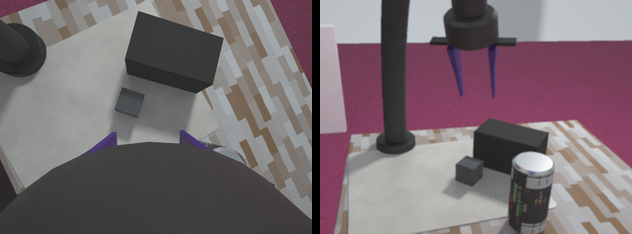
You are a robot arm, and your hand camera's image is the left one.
Tell me how far into the scene the cube at (x=129, y=102) sits, measured from the camera. (Unit: centimeters) Round it. Tell me briefly. Somewhere near 31 cm.
Work out whether the box at (x=172, y=54) or pixel (x=99, y=133) is the more distant one. Tell me briefly. Probably pixel (x=99, y=133).
how far is it pixel (x=99, y=133) to the cube at (x=129, y=102)
(Unit: centimeters) Round it. Tell me briefly. That's roughly 9 cm.
What depth would a depth sensor at the camera report for pixel (x=231, y=76)? (Unit: centimeters) Round it. Tell me briefly. Around 38 cm.
I need to know which of pixel (x=65, y=153) and pixel (x=2, y=190) is farther from the camera. Tell me briefly. Pixel (x=2, y=190) is further away.
